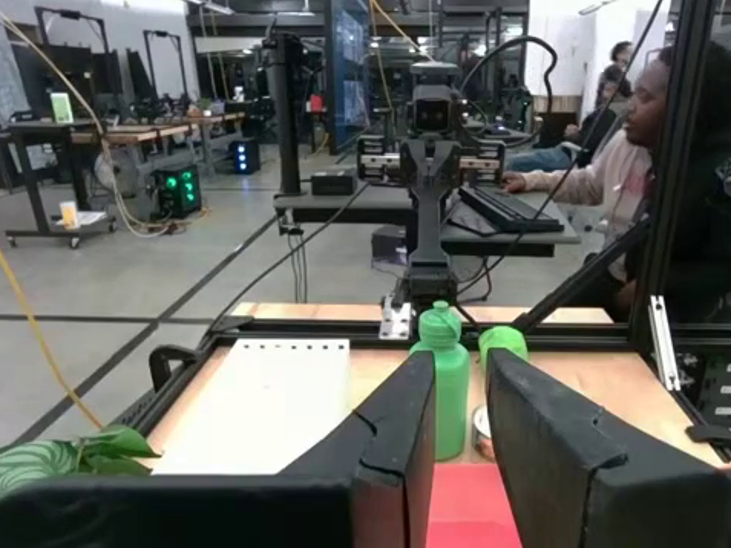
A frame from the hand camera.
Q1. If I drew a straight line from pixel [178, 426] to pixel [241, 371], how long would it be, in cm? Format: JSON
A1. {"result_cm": 12.5}

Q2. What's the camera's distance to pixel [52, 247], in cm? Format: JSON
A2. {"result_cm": 405.9}

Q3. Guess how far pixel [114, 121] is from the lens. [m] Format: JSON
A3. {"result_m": 4.580}

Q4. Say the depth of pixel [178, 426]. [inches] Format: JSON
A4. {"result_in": 26.1}

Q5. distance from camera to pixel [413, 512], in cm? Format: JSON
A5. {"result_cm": 6.4}

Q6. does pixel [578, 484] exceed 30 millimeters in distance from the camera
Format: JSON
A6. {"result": true}

